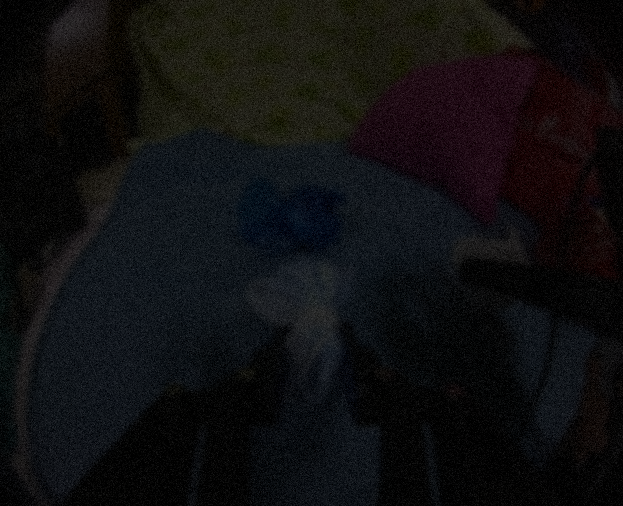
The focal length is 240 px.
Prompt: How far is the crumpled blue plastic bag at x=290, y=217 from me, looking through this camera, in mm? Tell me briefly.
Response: The depth is 218 mm.

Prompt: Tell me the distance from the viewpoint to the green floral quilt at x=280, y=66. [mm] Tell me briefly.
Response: About 658 mm from the camera.

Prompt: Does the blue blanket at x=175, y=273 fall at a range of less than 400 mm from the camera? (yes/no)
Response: Yes

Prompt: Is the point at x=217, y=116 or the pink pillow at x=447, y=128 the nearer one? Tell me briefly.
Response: The pink pillow at x=447, y=128.

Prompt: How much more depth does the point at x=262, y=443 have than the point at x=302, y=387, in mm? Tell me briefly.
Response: The gap is 29 mm.

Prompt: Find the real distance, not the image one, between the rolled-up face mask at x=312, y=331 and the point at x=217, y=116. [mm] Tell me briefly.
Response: About 813 mm, straight-line.

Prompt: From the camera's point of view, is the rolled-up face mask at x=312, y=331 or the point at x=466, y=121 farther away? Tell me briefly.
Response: The point at x=466, y=121 is further away.

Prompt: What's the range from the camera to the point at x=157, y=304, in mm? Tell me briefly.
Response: 214 mm from the camera.

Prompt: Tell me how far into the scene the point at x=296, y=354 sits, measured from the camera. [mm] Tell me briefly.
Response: Looks like 100 mm.

